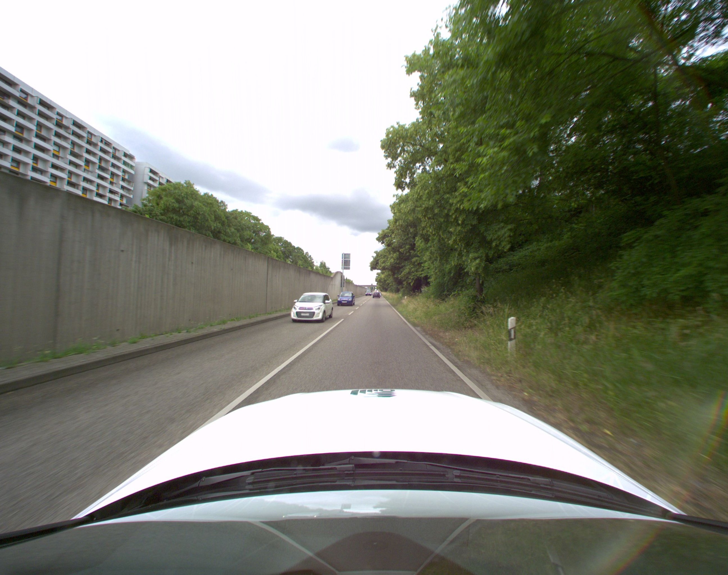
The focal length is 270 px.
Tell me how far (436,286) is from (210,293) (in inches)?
494

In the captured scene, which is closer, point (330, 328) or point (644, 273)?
point (644, 273)

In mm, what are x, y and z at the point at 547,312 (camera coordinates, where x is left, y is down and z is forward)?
(-4702, 705, 7165)

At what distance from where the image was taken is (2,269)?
4631 mm

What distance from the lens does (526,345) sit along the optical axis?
552 cm

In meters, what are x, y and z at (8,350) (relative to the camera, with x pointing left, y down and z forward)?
(6.30, 1.12, 4.76)

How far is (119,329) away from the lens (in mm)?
6789

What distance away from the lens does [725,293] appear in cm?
381

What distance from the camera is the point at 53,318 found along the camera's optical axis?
5.38 metres

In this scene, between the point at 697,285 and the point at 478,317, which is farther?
the point at 478,317

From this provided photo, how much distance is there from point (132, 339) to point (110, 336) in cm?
44

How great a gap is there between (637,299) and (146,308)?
11.8 m

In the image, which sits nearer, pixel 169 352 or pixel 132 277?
pixel 169 352

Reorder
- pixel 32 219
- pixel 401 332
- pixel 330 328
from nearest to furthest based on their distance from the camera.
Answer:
pixel 32 219
pixel 401 332
pixel 330 328

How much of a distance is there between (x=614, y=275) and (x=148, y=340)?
10.6 m

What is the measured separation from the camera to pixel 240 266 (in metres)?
12.7

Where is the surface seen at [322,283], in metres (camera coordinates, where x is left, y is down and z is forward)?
(5.34, -0.28, 31.36)

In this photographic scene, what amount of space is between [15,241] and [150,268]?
2.91 m

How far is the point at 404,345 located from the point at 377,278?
6412 cm

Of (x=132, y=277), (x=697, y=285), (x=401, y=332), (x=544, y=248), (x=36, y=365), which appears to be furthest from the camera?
(x=544, y=248)

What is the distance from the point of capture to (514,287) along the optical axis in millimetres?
11627

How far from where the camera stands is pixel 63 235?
555 cm

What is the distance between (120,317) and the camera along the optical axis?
681cm
